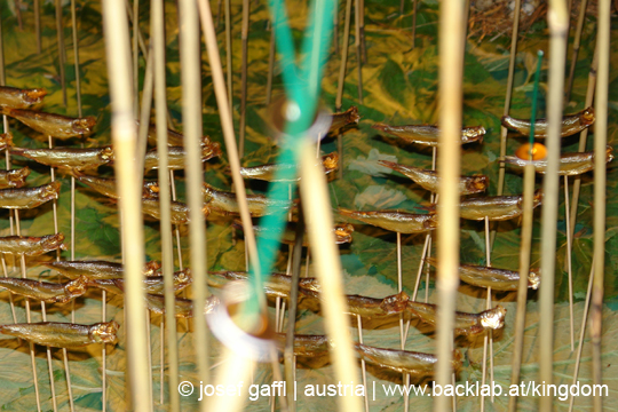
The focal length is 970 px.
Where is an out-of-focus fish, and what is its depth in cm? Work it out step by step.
Position in the image: (429, 133)
Opposite edges: (372, 127), (483, 135)
Size in the image = √((483 - 372)² + (135 - 127)²) = 111 px
Physical size ≈ 10.5 cm
Distance from the camera = focal length · physical size / size in the image = 970 · 10.5 / 111 = 91.8 cm
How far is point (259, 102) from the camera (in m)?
1.151
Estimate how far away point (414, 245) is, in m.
1.067
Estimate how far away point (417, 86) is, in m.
1.126
